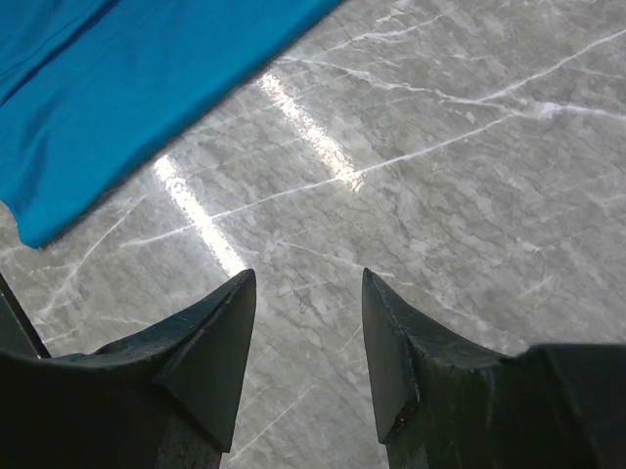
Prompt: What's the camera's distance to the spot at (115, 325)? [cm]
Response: 31.4 cm.

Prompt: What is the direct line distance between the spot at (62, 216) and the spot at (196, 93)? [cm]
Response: 15.4 cm.

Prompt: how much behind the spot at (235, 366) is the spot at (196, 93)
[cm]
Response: 20.1 cm.

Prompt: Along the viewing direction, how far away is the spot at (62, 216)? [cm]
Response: 32.2 cm.

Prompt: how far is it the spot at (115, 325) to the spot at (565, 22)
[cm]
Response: 42.7 cm.

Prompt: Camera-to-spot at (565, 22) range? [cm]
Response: 28.9 cm.

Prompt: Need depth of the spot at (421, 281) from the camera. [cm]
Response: 28.4 cm.

